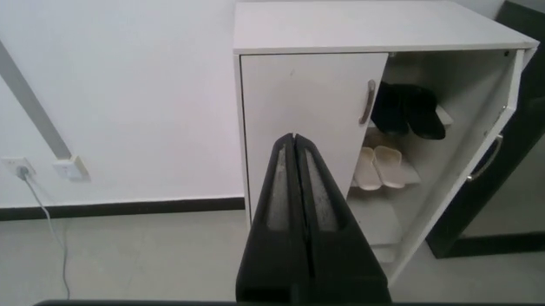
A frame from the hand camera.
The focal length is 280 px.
The depth of the spot at pixel (50, 44) is 27.6 inches.
Looking through the camera, the spot at pixel (220, 131) is about 35.9 inches away.
distance from the spot at pixel (50, 44) to the spot at pixel (207, 274) is roughly 32.4 inches
In terms of distance to the camera, between the spot at pixel (458, 81) and the spot at pixel (207, 274) the larger belongs to the spot at pixel (207, 274).
The estimated depth of the spot at pixel (527, 227) from the camera is 39.4 inches.
The spot at pixel (367, 35) sits 19.7 inches from the camera.
As far as I can tell, the spot at pixel (62, 251) is 41.1 inches from the camera.
